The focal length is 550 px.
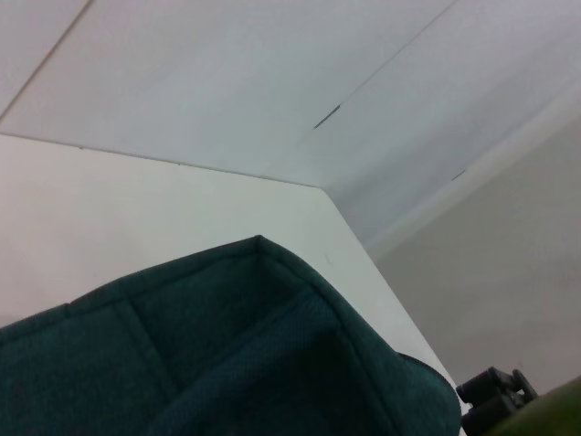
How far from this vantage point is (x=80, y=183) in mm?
457

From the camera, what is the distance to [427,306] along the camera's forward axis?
1574 mm

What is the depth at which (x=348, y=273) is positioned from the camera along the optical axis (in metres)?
0.772

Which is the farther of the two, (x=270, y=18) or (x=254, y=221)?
(x=254, y=221)

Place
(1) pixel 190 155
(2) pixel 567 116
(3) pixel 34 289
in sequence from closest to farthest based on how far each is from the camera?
(3) pixel 34 289 → (1) pixel 190 155 → (2) pixel 567 116

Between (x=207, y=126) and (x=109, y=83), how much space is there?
141 millimetres

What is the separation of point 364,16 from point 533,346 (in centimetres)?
120.7

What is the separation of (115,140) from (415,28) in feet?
1.104

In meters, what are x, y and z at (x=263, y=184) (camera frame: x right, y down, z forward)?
(-0.036, -0.045, 0.742)

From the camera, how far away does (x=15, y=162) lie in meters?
0.416

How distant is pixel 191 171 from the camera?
61.3 cm

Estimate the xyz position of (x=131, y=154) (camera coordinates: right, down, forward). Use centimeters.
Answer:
(-15.4, -6.1, 53.7)

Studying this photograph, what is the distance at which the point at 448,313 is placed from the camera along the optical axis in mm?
1549

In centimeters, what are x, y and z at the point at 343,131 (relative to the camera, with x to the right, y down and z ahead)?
(7.1, -11.6, 74.7)

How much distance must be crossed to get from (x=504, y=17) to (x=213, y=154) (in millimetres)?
398

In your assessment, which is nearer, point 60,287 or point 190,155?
point 60,287

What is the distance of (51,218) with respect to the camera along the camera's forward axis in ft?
1.332

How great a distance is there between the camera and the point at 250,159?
26.71 inches

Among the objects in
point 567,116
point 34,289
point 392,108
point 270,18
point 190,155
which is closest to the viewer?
point 34,289

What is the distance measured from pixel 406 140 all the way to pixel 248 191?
1.089 feet

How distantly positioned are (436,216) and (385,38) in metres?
1.011

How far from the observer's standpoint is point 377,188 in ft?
3.464
